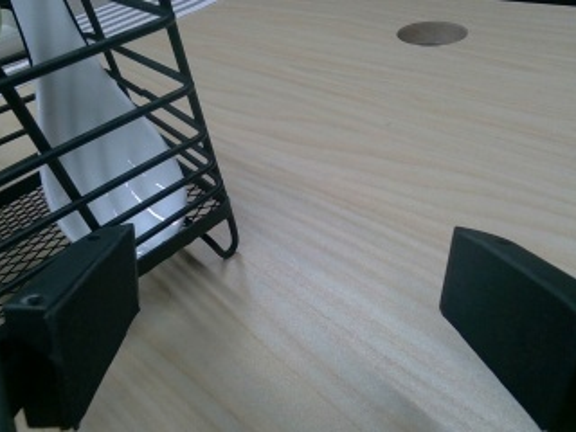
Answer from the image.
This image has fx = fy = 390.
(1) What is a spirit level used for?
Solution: It is used to check whether a surface is perfectly horizontal or vertical.
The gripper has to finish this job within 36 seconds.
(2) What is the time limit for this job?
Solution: The time limit is 36 seconds.
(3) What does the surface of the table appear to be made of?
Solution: Light wood or wood-look laminate
(4) Which has the larger distance to the camera, the spot at pixel (x=11, y=69) or the spot at pixel (x=294, y=321)?
Solution: The spot at pixel (x=11, y=69)
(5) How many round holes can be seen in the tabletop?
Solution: There is one round hole in the tabletop.
(6) Quick one: depth of the spot at pixel (x=130, y=355)?
Solution: Roughly 13.3 centimetres
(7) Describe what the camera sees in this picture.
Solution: A pale wood-grain tabletop fills most of the view, with a round hole near the top right. On the left, a white spoon rests inside a dark rack with a mesh base, and some striped material shows behind it. Two dark gripper fingers reach in from the lower left and right.
(8) closer to camera: the white spoon at pixel (x=90, y=105) or the spot at pixel (x=335, y=116)?
Solution: The white spoon at pixel (x=90, y=105)
